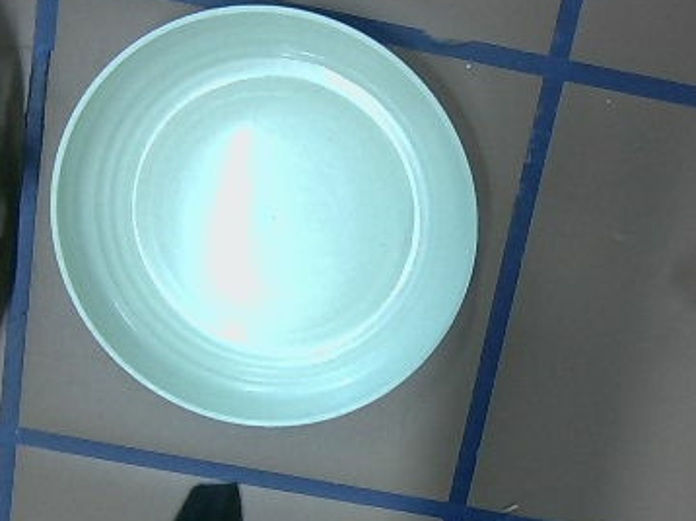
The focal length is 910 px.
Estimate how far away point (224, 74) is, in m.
0.417
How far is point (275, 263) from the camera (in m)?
0.443
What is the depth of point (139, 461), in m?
0.476
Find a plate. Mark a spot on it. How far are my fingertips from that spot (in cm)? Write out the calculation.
Where the fingertips would meet: at (514, 501), depth ≈ 15.9 cm
Plate: at (263, 201), depth ≈ 43.6 cm
Forward = object depth - fingertip depth = 43.6 - 15.9 = 27.7 cm
Right of the fingertips ≈ -10.0 cm
Down from the fingertips ≈ -7.7 cm
Distance = √(forward² + right² + down²) = √(27.7² + (-10.0)² + (-7.7)²) = 30.4 cm
